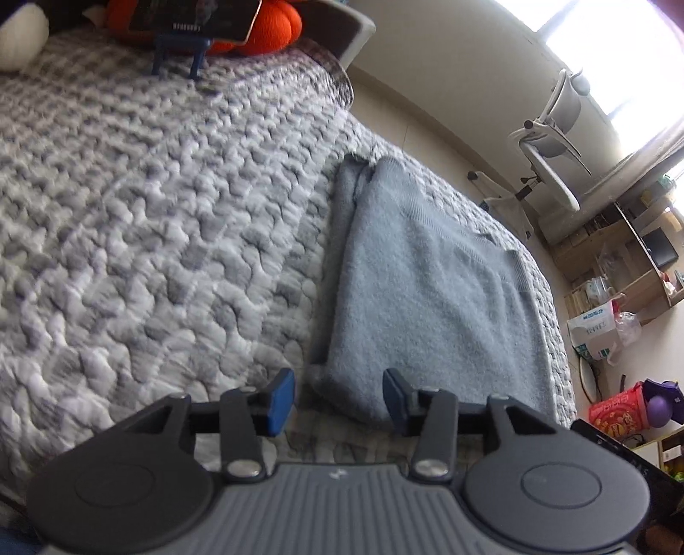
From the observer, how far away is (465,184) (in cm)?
173.0

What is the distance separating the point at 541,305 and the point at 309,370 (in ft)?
1.42

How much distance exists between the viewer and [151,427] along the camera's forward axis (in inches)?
2.97

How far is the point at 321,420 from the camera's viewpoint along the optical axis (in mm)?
183

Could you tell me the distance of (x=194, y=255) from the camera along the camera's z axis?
0.19m

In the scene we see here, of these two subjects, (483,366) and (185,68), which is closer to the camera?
(483,366)

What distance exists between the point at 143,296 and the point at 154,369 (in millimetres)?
44

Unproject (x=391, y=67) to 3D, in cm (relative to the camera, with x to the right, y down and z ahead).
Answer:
(36.5, -155.5, 168.8)

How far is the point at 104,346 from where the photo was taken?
0.446 ft

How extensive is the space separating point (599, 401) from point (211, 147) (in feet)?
7.26

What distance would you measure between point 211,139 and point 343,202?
0.14 metres

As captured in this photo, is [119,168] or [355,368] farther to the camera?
[119,168]

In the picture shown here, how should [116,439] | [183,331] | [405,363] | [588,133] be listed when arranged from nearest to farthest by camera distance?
1. [116,439]
2. [183,331]
3. [405,363]
4. [588,133]

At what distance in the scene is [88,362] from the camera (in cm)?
12.8

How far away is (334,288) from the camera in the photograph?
224mm

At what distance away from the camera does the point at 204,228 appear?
0.20 meters

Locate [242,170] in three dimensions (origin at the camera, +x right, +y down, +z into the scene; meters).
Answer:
(-0.079, -0.109, 0.245)

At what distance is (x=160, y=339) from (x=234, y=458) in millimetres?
119

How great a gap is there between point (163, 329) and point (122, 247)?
64 mm

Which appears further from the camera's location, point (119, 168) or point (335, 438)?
point (119, 168)

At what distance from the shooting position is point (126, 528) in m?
0.04

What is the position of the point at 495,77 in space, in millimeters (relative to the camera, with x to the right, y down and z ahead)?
(1047, -1475, 1537)

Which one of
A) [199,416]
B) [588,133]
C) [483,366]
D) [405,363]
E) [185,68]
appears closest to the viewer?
[199,416]
